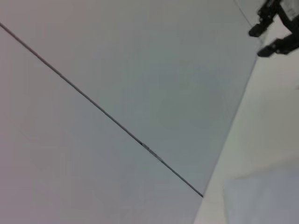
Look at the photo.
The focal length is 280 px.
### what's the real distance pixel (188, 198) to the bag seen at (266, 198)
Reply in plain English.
As the crow flies, pixel (188, 198) to the bag seen at (266, 198) is 125 mm.

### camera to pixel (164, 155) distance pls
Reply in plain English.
Pixel (164, 155) is at a depth of 464 mm.

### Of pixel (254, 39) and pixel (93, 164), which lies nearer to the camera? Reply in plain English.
The nearer to the camera, of pixel (254, 39) and pixel (93, 164), is pixel (93, 164).

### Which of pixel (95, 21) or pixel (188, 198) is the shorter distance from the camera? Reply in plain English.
Between pixel (95, 21) and pixel (188, 198), the one that comes first in depth is pixel (95, 21).

